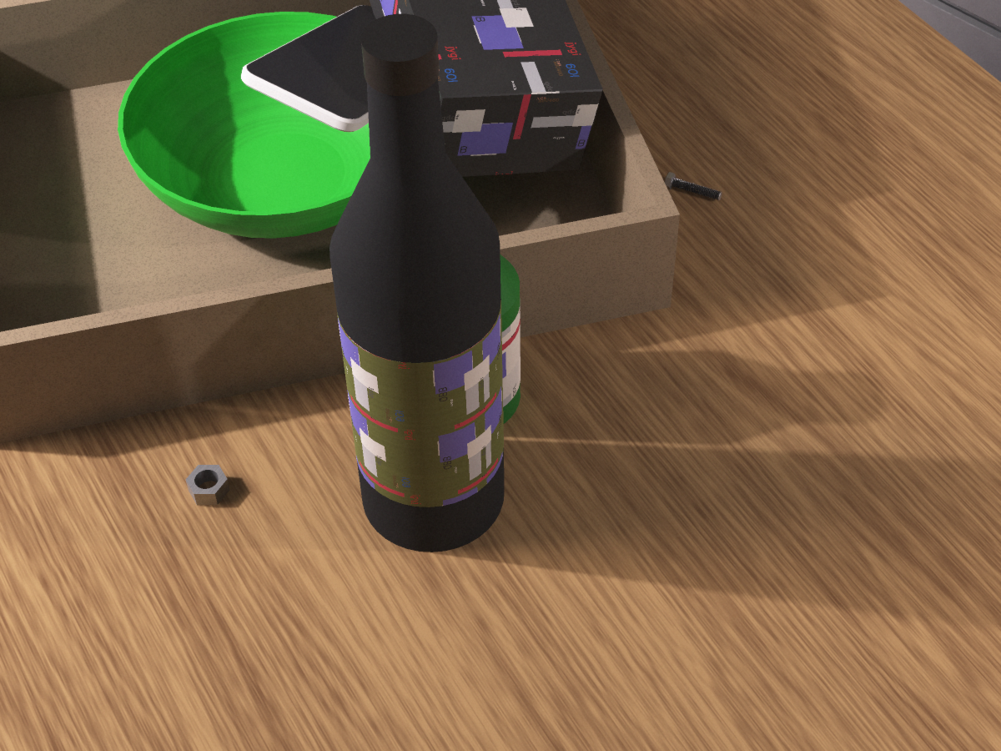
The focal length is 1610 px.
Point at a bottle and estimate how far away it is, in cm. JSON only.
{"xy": [419, 311], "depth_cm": 69.6}
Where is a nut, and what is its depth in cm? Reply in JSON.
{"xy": [204, 476], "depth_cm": 86.3}
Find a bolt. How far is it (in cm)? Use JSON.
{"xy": [691, 187], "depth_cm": 100.2}
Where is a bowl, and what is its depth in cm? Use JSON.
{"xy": [237, 135], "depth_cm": 103.5}
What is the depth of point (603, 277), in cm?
91.1
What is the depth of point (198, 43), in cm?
102.3
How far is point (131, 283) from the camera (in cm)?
95.9
